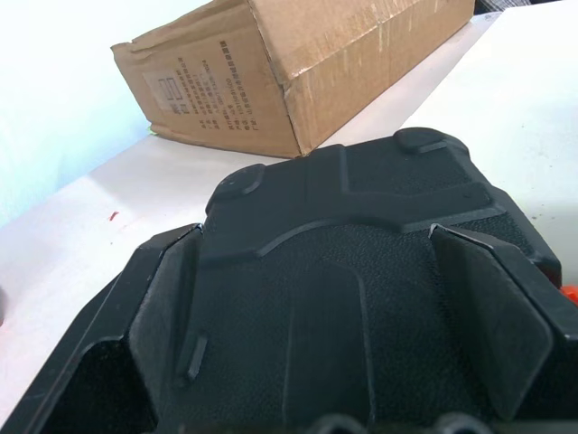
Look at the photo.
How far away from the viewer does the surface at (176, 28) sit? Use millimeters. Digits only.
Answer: 293
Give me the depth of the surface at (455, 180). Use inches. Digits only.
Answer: 5.0
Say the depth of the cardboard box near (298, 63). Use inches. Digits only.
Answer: 11.3
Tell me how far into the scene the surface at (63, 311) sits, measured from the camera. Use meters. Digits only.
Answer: 0.227
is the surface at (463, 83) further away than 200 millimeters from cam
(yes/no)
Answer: Yes
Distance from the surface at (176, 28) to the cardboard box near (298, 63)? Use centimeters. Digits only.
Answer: 10.6
